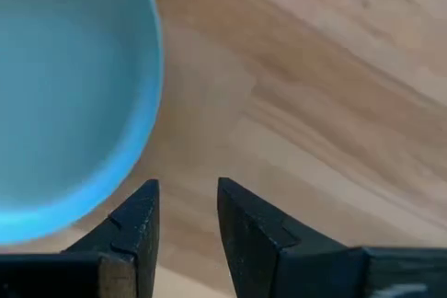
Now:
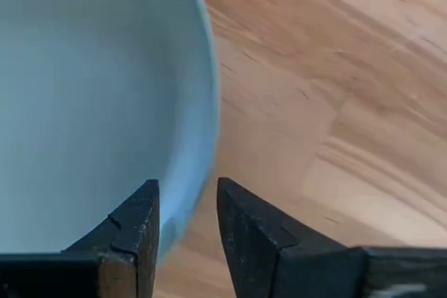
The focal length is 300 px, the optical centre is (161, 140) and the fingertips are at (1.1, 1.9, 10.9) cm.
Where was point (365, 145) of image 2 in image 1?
[280, 107]
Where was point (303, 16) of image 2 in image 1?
[230, 5]
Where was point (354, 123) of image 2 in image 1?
[271, 89]
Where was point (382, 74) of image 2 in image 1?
[291, 51]
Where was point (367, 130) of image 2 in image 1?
[281, 94]
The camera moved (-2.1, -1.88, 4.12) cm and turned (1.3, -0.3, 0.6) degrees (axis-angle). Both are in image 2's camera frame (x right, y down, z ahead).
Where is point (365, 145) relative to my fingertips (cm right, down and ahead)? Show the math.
Match in image 1: (280, 107)
Lens distortion: small
Without the rotation = (280, 107) rotated by (-1.3, 0.3, -0.6) degrees = (281, 113)
Shift in x = 281 - 365 = -84 px
Pixels from centre = 281 - 161 = 120 px
Depth = (focal length * move right - pixels from centre * move ahead) / shift = (300 * (-2.1) - 120 * 4.12) / (-84) = (-630 - 494.4) / (-84) = -1124.4 / (-84) = 13.4 cm
Right of the camera ≈ 9.3 cm
Down from the camera ≈ 0.2 cm
Offset = (right, down, depth) - fingertips = (9.3, 0.2, 13.4) - (1.1, 1.9, 10.9) = (8.2, -1.7, 2.5) cm
Between the fingers? no
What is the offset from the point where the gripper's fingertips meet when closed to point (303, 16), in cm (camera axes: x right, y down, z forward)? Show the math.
Match in image 1: (230, 5)
Lens distortion: small
Without the rotation = (230, 5) rotated by (-1.3, 0.3, -0.6) degrees = (230, 12)
Shift in x = 230 - 303 = -73 px
Pixels from centre = 230 - 161 = 69 px
Depth = (focal length * move right - pixels from centre * move ahead) / shift = (300 * (-2.1) - 69 * 4.12) / (-73) = (-630 - 284.28) / (-73) = -914.28 / (-73) = 12.5 cm
Right of the camera ≈ 6.0 cm
Down from the camera ≈ -5.3 cm
Offset = (right, down, depth) - fingertips = (6.0, -5.3, 12.5) - (1.1, 1.9, 10.9) = (4.9, -7.2, 1.6) cm
Between the fingers? no
